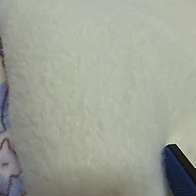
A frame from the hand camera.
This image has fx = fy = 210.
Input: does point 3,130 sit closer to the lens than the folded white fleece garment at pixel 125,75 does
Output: No
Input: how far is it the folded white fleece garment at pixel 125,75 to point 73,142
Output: distance from the folded white fleece garment at pixel 125,75 to point 73,142 is roughly 52 mm
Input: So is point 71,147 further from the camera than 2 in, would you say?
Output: Yes
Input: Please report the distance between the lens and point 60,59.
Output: From the viewpoint of this photo, point 60,59 is 126 mm away.
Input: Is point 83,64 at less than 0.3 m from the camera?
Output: Yes
